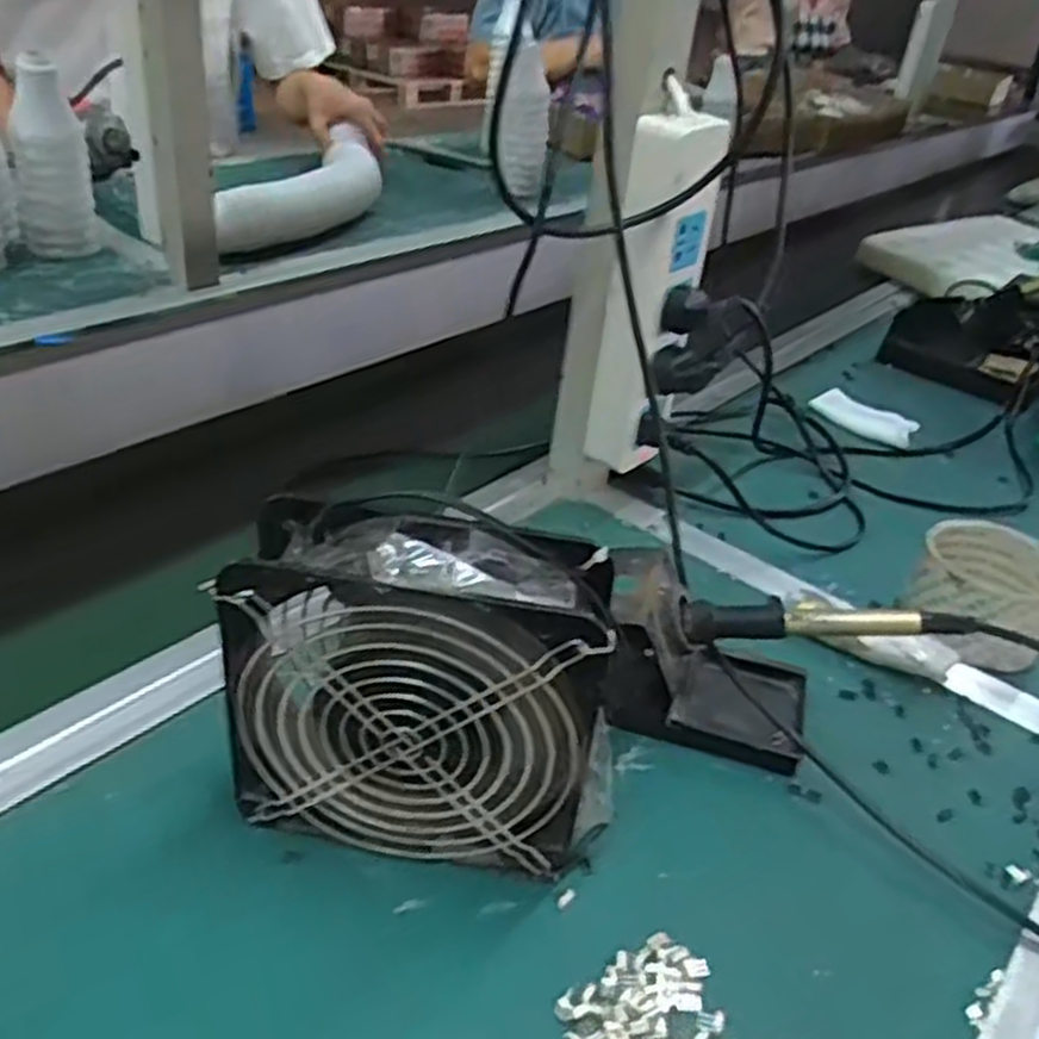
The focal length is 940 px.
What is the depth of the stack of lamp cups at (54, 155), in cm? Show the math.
Edge pixels: (33, 52), (64, 259)
Actual size ≈ 21.0 cm
Size in pixels = √((64 - 33)² + (259 - 52)²) = 209 px
Distance = focal length × actual size / size in pixels = 940 × 21.0 / 209 = 94.4 cm
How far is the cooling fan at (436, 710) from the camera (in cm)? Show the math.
Edge pixels: (221, 639), (617, 639)
Actual size ≈ 16.7 cm
Size in pixels = 617 - 221 = 396 px
Distance = focal length × actual size / size in pixels = 940 × 16.7 / 396 = 39.6 cm
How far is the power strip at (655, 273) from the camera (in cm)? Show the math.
Edge pixels: (685, 114), (624, 474)
Actual size ≈ 23.1 cm
Size in pixels = √((685 - 624)² + (474 - 114)²) = 365 px
Distance = focal length × actual size / size in pixels = 940 × 23.1 / 365 = 59.5 cm
